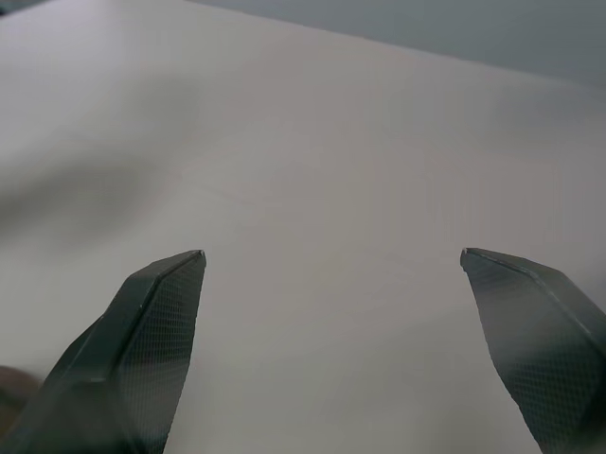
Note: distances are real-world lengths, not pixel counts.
Operator: Please give distance of pixel (x=561, y=342) from pixel (x=79, y=366).
Robot: 8.0cm
Operator: What distance is pixel (x=512, y=317) from the camera at?
Robot: 7.8cm
Operator: what depth is pixel (x=575, y=302) at
Robot: 6.6cm
Operator: In terms of depth, which comes first from the camera: pixel (x=495, y=315) or pixel (x=98, y=343)?
Robot: pixel (x=98, y=343)
Operator: If I'm looking through this camera, how far away is pixel (x=561, y=342)?
Robot: 6.5cm
Operator: distance camera pixel (x=143, y=333)
Robot: 6.4cm
Operator: Estimate depth: pixel (x=79, y=366).
Robot: 5.7cm
